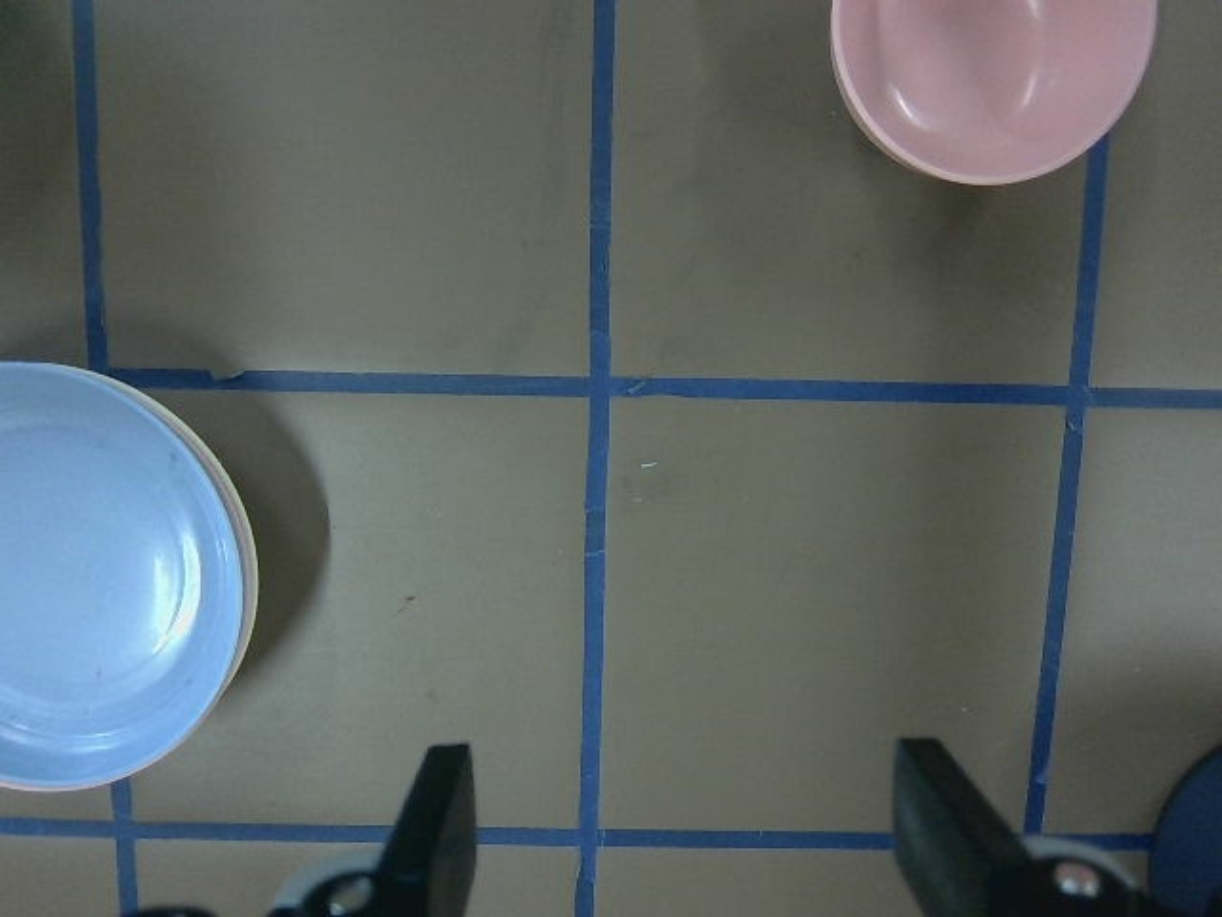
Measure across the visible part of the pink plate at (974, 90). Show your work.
Actual size ≈ 12.3 cm
Edge pixels: (842, 92), (1133, 92)
Size in the image = 1133 - 842 = 291 px
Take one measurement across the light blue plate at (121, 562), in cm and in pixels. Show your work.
Actual size ≈ 18.4 cm
Edge pixels: (122, 388), (122, 776)
Size in the image = 776 - 388 = 388 px
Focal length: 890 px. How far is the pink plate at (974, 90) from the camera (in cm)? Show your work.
Depth = focal length · actual size / size in the image = 890 · 12.3 / 291 = 37.6 cm
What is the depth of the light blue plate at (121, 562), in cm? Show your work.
Depth = focal length · actual size / size in the image = 890 · 18.4 / 388 = 42.2 cm
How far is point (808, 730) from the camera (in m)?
0.463
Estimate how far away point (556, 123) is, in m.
0.420
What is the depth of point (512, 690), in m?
0.460
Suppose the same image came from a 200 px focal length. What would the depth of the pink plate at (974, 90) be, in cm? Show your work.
Depth = focal length · actual size / size in the image = 200 · 12.3 / 291 = 8.5 cm
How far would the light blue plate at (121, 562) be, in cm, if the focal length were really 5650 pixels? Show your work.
Depth = focal length · actual size / size in the image = 5650 · 18.4 / 388 = 267.9 cm
